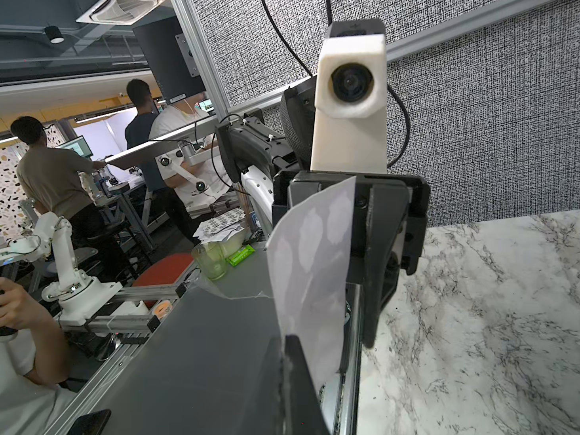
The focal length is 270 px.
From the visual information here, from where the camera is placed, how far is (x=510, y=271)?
0.499 metres

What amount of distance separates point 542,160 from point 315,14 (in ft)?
1.961

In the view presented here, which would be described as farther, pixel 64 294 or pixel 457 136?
pixel 64 294

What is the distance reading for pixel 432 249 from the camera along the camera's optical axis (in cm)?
61.4

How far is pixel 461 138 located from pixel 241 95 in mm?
568

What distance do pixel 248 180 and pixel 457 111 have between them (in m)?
0.500

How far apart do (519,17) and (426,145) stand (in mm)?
269

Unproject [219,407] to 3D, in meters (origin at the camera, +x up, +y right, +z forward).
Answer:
(-0.302, -0.121, 0.470)

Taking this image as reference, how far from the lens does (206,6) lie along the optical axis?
639mm

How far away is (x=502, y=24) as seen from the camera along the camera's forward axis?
512mm

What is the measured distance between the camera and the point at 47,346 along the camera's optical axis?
75.6 centimetres

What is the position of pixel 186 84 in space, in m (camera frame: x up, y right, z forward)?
(0.406, -0.338, 0.837)

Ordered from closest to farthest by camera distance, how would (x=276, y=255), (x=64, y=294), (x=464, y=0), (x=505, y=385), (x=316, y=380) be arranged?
(x=276, y=255)
(x=316, y=380)
(x=505, y=385)
(x=464, y=0)
(x=64, y=294)

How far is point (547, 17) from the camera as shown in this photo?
1.609 ft

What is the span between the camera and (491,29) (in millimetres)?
522

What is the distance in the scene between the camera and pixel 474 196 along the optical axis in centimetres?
68.4

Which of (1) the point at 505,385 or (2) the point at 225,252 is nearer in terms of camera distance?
(1) the point at 505,385

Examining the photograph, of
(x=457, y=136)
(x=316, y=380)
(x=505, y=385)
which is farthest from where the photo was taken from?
(x=457, y=136)

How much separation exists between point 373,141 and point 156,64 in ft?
2.918

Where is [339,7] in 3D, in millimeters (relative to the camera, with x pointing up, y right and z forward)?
(436, 110, 570)

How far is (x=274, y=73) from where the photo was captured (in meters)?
0.670

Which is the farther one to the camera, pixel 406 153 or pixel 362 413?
pixel 406 153

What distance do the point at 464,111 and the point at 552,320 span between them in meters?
0.417
